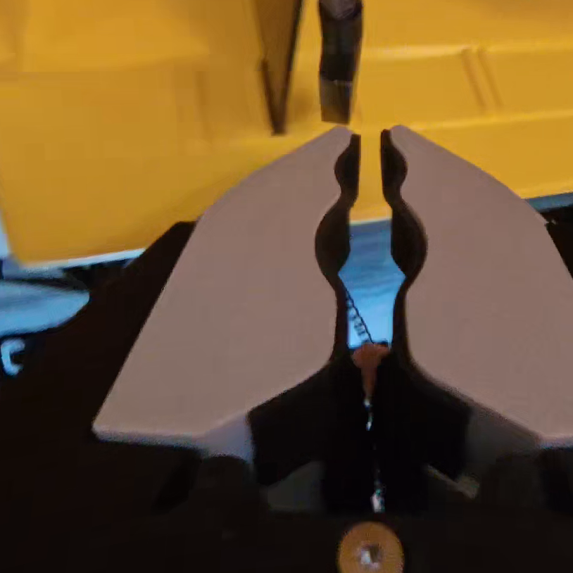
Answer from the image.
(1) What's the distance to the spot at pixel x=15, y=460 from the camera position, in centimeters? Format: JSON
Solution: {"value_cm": 7.1}
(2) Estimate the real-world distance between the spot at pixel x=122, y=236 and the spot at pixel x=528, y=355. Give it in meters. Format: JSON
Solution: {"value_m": 0.107}
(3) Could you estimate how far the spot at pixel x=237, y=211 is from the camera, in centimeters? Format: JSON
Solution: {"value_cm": 10.0}
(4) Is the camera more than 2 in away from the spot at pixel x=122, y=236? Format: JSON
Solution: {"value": true}
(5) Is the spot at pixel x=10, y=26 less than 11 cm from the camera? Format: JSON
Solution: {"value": false}
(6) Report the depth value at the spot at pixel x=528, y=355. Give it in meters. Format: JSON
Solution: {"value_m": 0.073}
